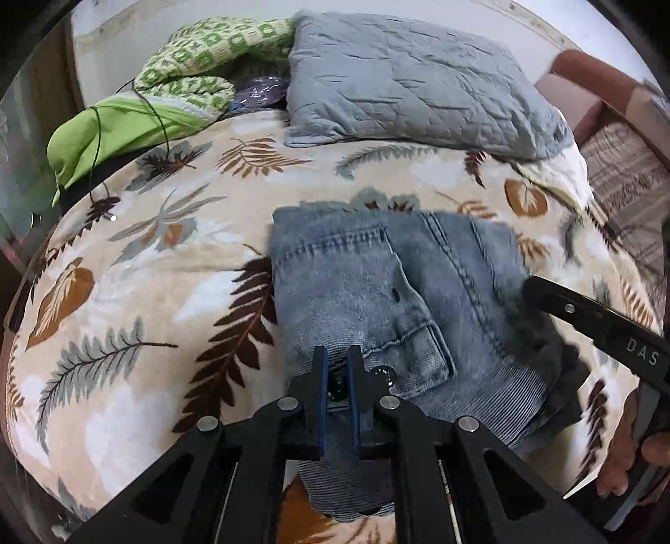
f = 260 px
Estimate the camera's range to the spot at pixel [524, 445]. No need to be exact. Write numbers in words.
Ten centimetres.
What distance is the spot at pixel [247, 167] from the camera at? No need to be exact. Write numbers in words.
Thirty-five centimetres.
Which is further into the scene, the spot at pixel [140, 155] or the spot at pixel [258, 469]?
The spot at pixel [140, 155].
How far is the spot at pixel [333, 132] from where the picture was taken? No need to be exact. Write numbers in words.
Thirty-nine centimetres.
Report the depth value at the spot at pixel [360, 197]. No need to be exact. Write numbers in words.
Thirty-one centimetres.
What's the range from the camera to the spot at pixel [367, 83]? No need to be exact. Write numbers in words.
Thirty-four centimetres.
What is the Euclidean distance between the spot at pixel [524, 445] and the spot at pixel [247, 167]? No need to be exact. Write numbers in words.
Forty-five centimetres.
